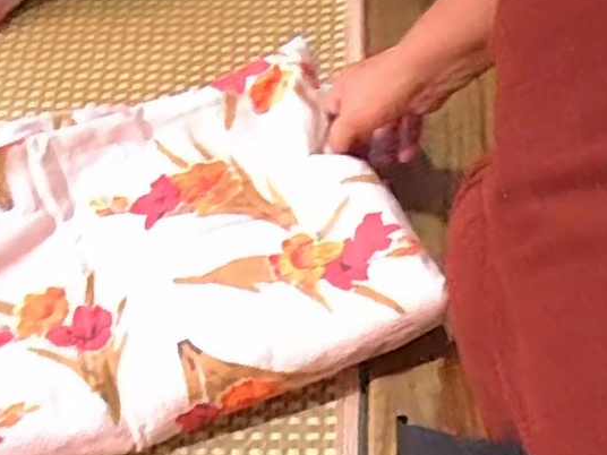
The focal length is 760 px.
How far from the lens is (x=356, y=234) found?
587 millimetres

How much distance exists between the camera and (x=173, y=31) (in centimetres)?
78.2

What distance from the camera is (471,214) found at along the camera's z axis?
412mm

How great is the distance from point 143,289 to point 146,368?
64 millimetres

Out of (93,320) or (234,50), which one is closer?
(93,320)

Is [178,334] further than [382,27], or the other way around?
[382,27]

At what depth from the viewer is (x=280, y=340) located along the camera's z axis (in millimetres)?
556

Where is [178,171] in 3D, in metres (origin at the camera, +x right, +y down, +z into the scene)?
(-0.106, -0.047, 0.634)

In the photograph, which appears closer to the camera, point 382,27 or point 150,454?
point 150,454

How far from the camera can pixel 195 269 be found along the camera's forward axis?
1.948ft

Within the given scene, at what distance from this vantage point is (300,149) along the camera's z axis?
0.65m

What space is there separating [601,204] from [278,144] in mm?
429

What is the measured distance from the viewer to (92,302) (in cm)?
58.4

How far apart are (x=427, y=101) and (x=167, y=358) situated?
268 mm

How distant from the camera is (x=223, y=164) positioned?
0.64 m

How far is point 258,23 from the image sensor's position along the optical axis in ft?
2.59

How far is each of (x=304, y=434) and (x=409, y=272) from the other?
15.1 centimetres

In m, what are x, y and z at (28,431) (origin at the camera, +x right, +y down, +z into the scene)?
(-0.199, 0.148, 0.539)

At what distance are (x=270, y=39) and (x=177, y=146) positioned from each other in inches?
7.51

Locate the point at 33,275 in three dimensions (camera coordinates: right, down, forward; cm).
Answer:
(-21.5, 3.8, 59.0)

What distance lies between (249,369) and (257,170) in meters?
0.19
